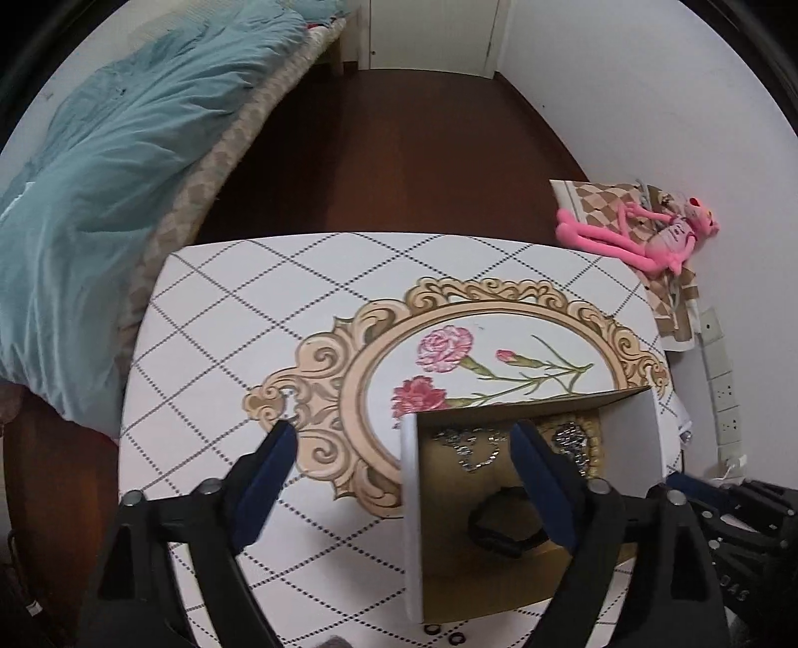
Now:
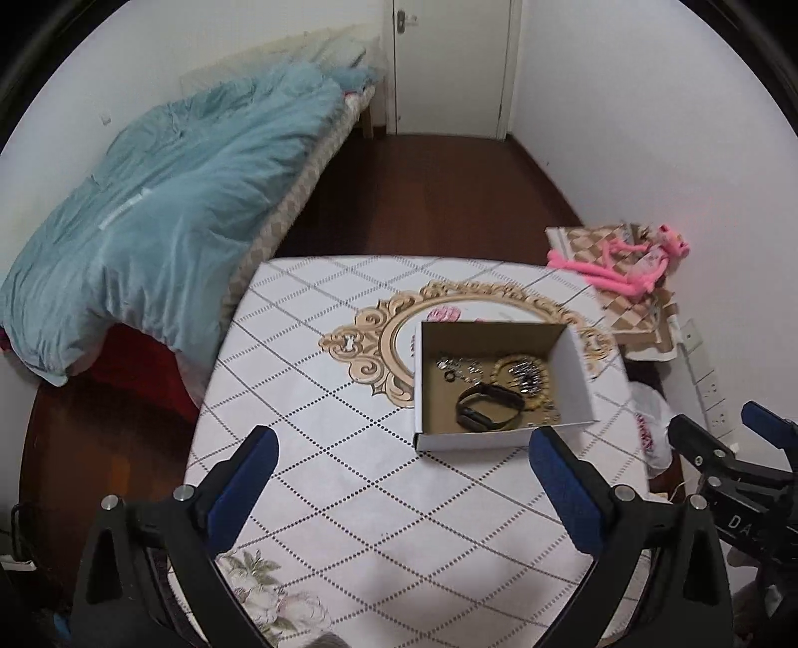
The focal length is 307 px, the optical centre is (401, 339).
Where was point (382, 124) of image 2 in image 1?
[353, 59]
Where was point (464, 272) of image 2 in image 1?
[472, 261]
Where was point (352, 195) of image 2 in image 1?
[316, 137]
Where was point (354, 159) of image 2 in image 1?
[321, 97]
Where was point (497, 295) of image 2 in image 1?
[527, 302]
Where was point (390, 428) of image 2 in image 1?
[367, 549]
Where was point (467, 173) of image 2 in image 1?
[450, 112]
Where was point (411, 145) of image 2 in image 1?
[386, 81]
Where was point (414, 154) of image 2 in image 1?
[390, 91]
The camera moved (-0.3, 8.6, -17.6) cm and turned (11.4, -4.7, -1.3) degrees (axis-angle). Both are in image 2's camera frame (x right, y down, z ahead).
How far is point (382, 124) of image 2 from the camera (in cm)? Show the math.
In image 1: (353, 59)
Lens distortion: too large to triangulate
Estimated depth ≈ 193.8 cm
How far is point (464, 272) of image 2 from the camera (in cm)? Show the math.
In image 1: (472, 261)
Lens distortion: small
Corrected for the turn = (472, 261) rotated by (-11.4, 4.7, 1.3) degrees = (498, 325)
Parallax in y = 325 - 272 = 53 px
Pixels from centre = 325 - 339 = -14 px
Depth = (focal length · move down - pixels from centre · move ahead) / parallax = (307 · 8.6 - (-14) · (-17.6)) / 53 = (2640.2 - 246.4) / 53 = 2393.8 / 53 = 45.2 cm
